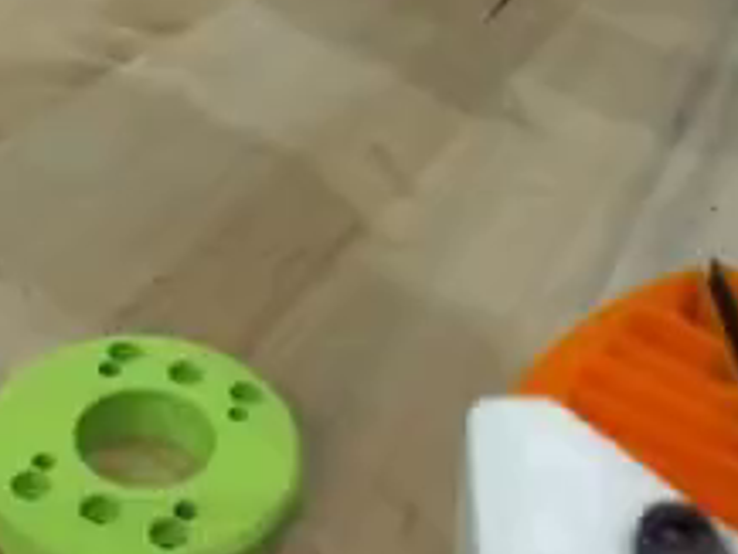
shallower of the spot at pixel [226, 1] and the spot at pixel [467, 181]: the spot at pixel [467, 181]
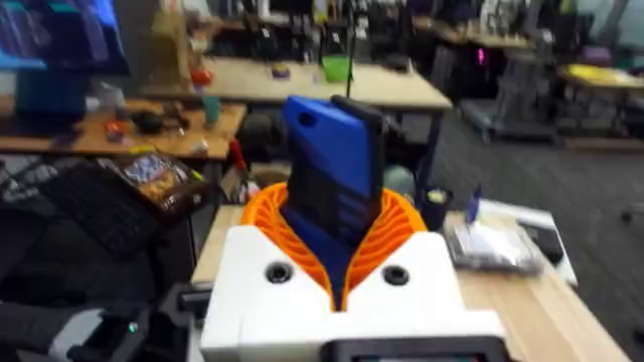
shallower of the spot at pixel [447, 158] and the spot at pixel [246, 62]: the spot at pixel [246, 62]
